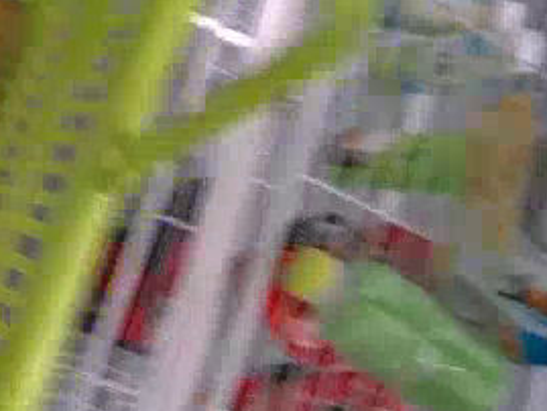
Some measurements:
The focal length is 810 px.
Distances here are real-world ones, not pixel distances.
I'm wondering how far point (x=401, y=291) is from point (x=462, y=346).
approx. 52 millimeters
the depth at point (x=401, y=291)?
approx. 498 millimeters
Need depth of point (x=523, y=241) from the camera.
approx. 506 millimeters
